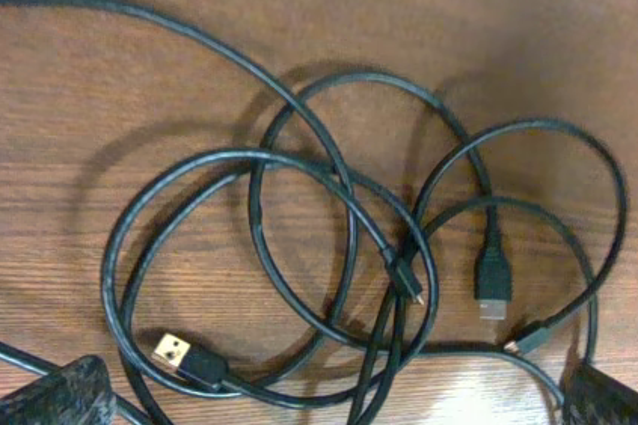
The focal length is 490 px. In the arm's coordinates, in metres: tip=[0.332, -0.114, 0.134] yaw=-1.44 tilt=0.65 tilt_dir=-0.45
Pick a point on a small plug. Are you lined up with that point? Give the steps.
Small plug: at (198, 365)
Spot straight below the gripper: (226, 306)
Error right in the picture ≈ -0.013 m
Error up in the picture ≈ -0.024 m
Picture right, in the arm's axes = (cos(yaw), sin(yaw)) = (cos(-1.44), sin(-1.44)) = (0.130, -0.991)
Picture up, in the arm's axes = (-sin(yaw), cos(yaw)) = (0.991, 0.130)
Move = error right × picture right + error up × picture up = -0.013 × (0.130, -0.991) + (-0.024) × (0.991, 0.130) = (-0.025, 0.010) m
Goal = tip + move = (0.332, -0.114) + (-0.025, 0.010) = (0.307, -0.104) m
Length of the move = √((-0.025)² + 0.010²) = 0.027 m
Lined up (within 0.02 m)? 0.027 ≥ 0.02, so no
